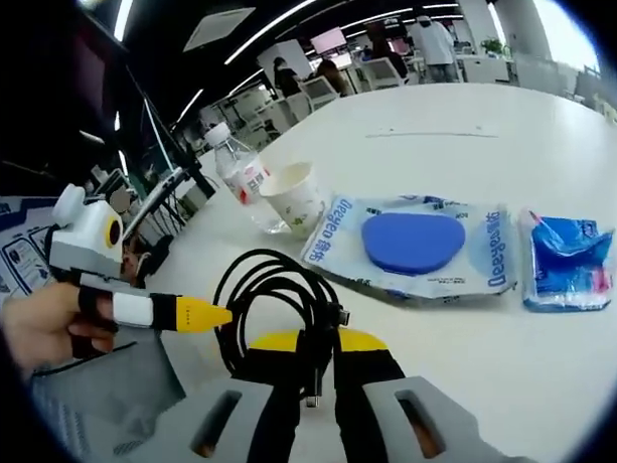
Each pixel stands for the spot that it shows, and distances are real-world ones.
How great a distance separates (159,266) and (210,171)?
65.13 inches

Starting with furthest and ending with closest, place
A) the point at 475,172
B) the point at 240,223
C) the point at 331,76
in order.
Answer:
the point at 331,76
the point at 240,223
the point at 475,172

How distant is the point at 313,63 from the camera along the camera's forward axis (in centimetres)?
407.5

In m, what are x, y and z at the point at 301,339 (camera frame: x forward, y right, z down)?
(0.092, -0.004, 0.052)

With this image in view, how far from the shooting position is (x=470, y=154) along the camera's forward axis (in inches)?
9.61

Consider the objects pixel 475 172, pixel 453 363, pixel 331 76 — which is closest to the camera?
pixel 453 363

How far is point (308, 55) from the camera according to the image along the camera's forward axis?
4.034 meters

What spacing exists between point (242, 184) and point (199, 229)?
0.313m

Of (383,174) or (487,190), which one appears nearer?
(487,190)

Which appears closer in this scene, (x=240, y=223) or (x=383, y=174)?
(x=383, y=174)

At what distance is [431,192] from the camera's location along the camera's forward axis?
0.764 ft

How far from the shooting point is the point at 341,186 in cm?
33.0

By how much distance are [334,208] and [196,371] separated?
0.272 metres

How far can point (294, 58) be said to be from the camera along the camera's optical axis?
4.153m

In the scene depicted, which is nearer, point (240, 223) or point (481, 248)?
point (481, 248)

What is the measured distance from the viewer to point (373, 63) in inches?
71.81

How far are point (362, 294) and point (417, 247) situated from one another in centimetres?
6.7

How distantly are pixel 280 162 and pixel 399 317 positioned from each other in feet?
1.641

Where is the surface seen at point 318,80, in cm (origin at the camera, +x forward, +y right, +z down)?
(220.5, 10.7, -193.4)

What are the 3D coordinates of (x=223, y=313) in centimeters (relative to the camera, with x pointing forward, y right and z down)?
(14.4, -6.5, 6.2)

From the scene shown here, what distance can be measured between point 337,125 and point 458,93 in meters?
0.444

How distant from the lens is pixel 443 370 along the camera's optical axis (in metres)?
0.105

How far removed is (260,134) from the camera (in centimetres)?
446.9
